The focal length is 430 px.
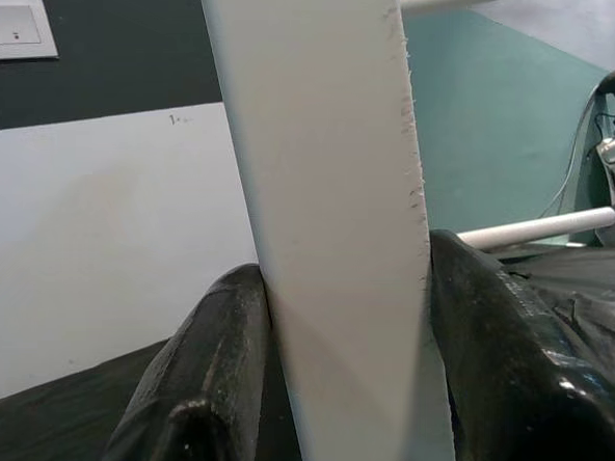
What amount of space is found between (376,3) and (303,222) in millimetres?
45

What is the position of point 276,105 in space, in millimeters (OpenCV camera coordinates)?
(-6, -24, 82)

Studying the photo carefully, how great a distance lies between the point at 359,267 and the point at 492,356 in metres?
0.032

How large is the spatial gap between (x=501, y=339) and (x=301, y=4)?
2.69 inches

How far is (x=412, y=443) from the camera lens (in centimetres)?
9.9

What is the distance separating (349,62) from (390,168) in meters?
0.022

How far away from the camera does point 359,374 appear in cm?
9.2

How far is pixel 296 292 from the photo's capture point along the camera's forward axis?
0.288ft

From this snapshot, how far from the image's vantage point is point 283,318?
8.9 centimetres

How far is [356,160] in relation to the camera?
3.32 inches

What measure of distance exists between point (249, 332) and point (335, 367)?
2.6 centimetres

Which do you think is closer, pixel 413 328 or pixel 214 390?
pixel 214 390

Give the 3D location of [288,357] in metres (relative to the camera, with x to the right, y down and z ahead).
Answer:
(-0.004, 0.028, 0.092)

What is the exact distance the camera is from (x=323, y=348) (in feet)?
0.298

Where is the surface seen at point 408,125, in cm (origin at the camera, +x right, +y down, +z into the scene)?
(2.1, -2.1, 8.5)

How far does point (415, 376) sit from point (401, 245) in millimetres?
30

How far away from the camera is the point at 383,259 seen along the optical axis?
88 millimetres

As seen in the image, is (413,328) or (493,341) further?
(413,328)

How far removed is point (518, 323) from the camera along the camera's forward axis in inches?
2.53

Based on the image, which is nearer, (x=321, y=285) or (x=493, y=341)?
(x=493, y=341)

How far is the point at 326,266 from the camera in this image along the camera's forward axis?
8.8 cm
